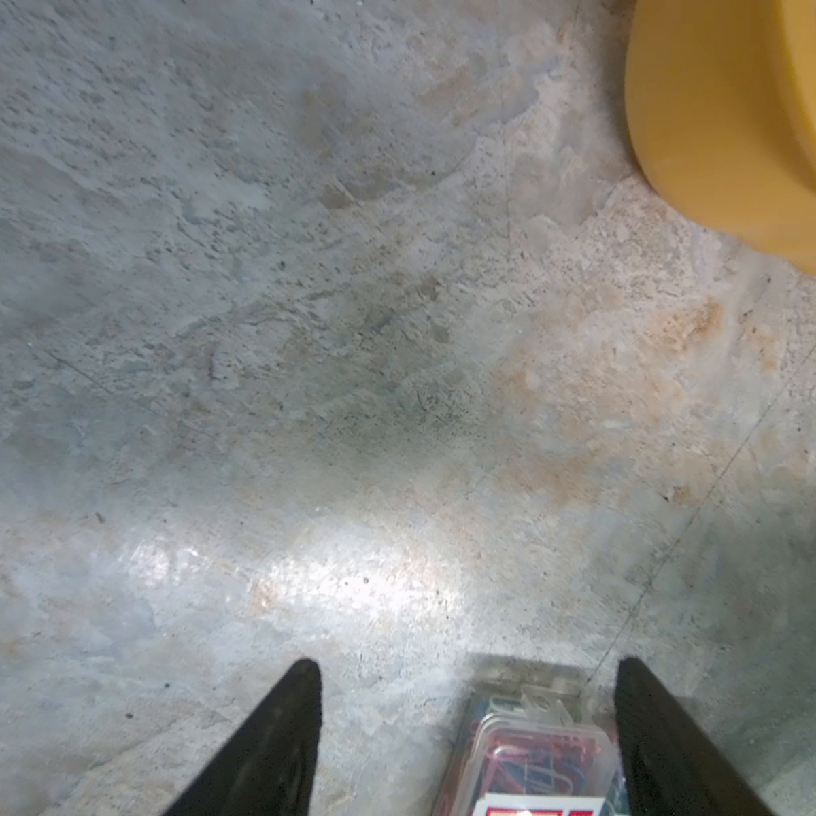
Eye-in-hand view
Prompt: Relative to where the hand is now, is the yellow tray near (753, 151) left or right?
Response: right

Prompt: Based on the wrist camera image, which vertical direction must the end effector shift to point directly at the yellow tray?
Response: up

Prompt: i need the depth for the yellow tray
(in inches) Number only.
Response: 3.8

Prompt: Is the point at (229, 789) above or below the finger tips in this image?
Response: below

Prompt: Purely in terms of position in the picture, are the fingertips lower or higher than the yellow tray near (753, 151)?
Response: lower

